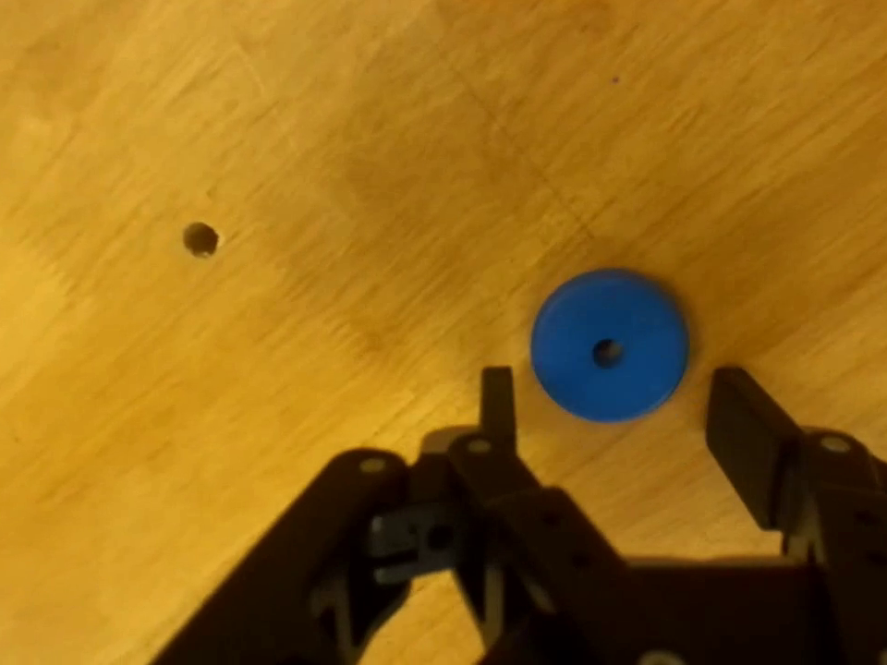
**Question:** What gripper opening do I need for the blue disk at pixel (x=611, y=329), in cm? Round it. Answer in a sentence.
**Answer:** I'd say 4 centimetres.

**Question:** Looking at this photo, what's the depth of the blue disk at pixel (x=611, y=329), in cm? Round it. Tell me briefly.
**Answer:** 17 centimetres from the camera.

